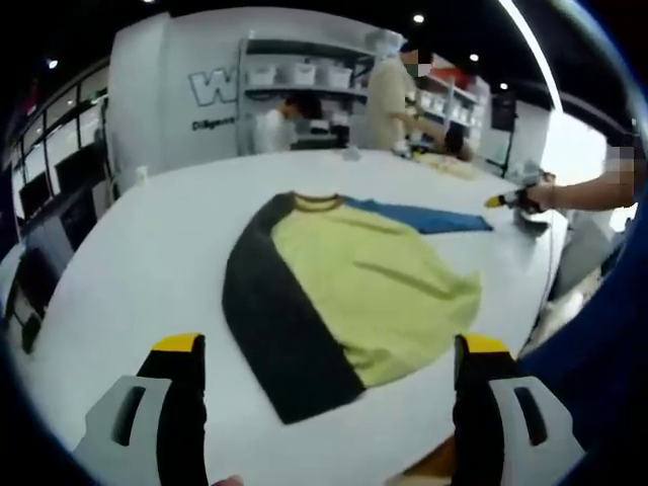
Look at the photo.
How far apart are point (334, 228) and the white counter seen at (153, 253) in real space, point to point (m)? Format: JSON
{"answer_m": 0.382}

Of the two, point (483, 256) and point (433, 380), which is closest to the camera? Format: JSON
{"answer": "point (433, 380)"}

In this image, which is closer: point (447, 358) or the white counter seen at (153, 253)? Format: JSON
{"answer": "point (447, 358)"}

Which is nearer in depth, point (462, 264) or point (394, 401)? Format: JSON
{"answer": "point (394, 401)"}

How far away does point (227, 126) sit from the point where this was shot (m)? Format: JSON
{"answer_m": 2.112}

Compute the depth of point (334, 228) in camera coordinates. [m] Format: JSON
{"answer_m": 0.428}

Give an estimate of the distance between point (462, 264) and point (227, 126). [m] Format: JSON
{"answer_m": 2.726}

